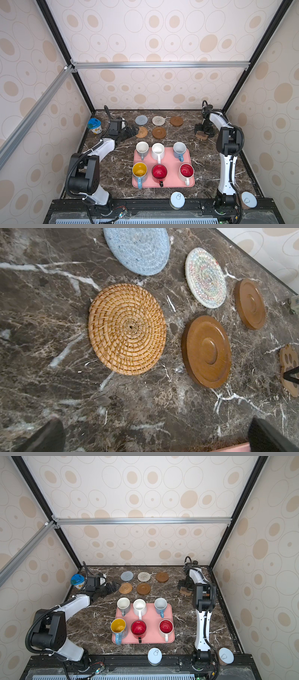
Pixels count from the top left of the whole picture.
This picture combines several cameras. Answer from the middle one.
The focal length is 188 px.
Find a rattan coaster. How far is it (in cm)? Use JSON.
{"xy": [127, 328], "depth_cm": 22.6}
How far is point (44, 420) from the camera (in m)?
0.17
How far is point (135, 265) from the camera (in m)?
0.25
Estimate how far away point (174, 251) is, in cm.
31.0
